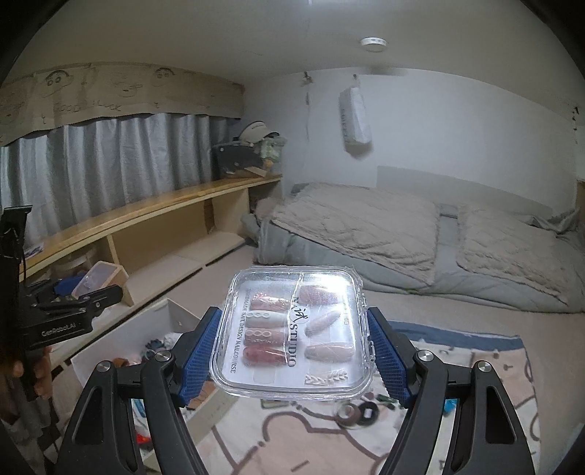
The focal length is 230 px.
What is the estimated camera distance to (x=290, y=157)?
123.8 centimetres

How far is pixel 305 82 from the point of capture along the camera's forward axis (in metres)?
1.008

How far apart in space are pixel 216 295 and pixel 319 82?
46.27 inches

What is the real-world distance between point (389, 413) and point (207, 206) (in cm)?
118.4

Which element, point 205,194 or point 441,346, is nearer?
point 441,346

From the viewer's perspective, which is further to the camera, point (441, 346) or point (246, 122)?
point (246, 122)

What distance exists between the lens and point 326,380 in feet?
0.273

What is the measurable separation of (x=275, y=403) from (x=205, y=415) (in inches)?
5.80

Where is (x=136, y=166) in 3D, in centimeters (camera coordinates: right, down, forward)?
(-68.2, -36.8, 75.0)

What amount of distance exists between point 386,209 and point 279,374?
95.3 centimetres

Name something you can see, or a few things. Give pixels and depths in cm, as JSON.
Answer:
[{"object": "patterned mat", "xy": [278, 439], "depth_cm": 30.4}, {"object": "white box", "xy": [121, 347], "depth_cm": 36.0}]

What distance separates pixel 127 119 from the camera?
0.631 metres

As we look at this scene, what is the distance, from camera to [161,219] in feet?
2.908

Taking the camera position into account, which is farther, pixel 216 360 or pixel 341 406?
pixel 341 406

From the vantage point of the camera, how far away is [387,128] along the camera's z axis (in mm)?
949

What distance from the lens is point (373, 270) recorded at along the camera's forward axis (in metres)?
0.789

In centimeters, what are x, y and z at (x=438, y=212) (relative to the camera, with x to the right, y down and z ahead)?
(67.7, -18.5, 89.2)

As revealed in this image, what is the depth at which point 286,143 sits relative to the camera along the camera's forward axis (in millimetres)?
1211
